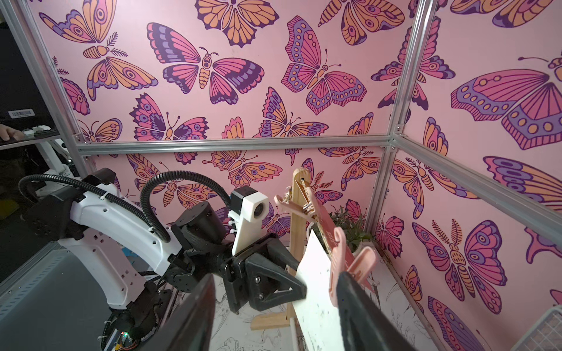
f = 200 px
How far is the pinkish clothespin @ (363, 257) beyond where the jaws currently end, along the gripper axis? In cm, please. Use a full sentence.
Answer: Looking down the gripper's axis, the fingertips are behind the pinkish clothespin @ (363, 257) by 5.2 cm.
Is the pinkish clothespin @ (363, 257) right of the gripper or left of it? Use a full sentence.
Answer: In this image, the pinkish clothespin @ (363, 257) sits on the gripper's right.
